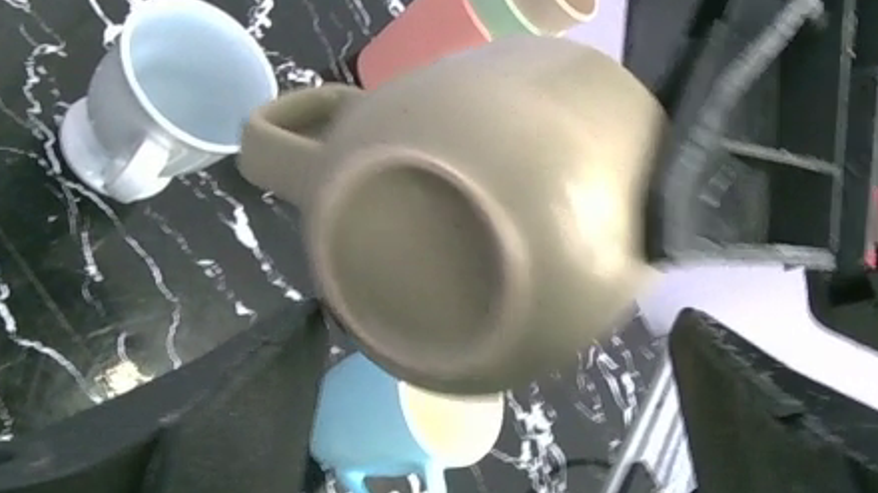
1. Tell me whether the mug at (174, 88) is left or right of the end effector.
left
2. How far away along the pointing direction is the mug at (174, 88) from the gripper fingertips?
around 0.255 meters
